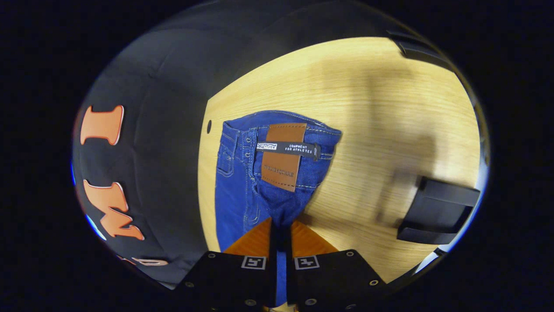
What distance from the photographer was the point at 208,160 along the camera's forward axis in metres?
0.431

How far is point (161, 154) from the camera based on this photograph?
40.8cm

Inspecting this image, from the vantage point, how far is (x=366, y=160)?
98 mm

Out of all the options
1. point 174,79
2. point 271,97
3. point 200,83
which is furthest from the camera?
point 200,83

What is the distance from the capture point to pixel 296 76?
161 mm

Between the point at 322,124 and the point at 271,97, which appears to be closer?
the point at 322,124

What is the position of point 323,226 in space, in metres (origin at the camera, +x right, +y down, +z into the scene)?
(0.047, 0.081, 0.121)

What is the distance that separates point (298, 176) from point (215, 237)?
483 mm

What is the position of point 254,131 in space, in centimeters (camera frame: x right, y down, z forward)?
(-3.2, -3.9, 19.3)

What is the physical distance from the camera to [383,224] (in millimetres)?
77

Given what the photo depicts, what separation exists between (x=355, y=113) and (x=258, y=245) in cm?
14.4

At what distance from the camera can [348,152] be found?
111 mm

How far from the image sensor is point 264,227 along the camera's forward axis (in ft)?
0.370

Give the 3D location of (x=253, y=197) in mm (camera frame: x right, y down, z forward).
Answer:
(-33, 66, 186)

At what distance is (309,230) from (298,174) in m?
0.060

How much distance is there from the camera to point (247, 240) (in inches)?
3.43

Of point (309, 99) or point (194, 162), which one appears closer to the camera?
point (309, 99)

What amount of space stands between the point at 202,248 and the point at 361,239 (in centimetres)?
90.9

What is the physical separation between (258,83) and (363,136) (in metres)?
0.214

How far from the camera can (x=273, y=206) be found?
145mm

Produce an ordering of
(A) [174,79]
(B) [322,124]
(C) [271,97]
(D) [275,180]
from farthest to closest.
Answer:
1. (A) [174,79]
2. (C) [271,97]
3. (D) [275,180]
4. (B) [322,124]

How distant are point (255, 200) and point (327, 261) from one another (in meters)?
0.141

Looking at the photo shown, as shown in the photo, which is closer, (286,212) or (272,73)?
(286,212)
